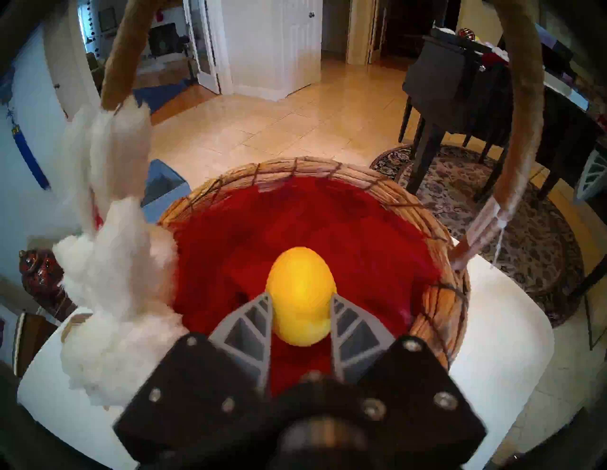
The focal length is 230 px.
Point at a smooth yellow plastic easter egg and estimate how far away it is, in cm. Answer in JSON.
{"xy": [301, 292], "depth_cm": 11.8}
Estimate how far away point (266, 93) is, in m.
2.689
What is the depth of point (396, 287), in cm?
14.7
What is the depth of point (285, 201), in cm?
19.8
